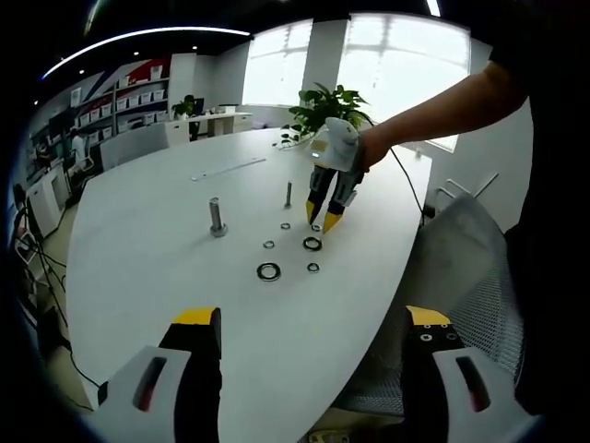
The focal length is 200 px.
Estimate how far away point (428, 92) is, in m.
1.590
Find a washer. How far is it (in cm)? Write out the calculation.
Location: (269, 265)
Edges: (256, 271), (280, 271)
Size in pixels = 280 - 256 = 24 px
Actual size ≈ 3.5 cm
Depth = focal length · actual size / size in pixels = 200 · 3.5 / 24 = 29.2 cm
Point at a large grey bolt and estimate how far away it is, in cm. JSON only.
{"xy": [218, 226], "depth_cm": 31.5}
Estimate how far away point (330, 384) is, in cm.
15.4
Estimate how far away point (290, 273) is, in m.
0.278
